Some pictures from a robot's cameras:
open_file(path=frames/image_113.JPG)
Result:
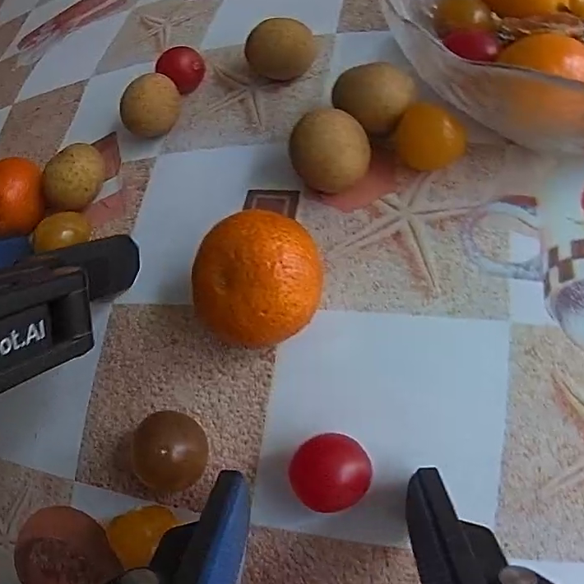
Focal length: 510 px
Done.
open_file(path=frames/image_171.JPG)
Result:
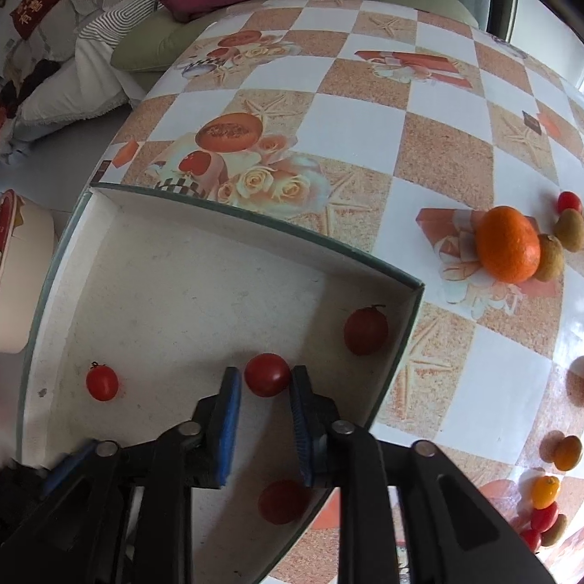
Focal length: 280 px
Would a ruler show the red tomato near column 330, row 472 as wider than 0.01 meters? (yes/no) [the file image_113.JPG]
Yes
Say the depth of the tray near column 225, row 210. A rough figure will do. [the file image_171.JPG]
Roughly 0.12 meters
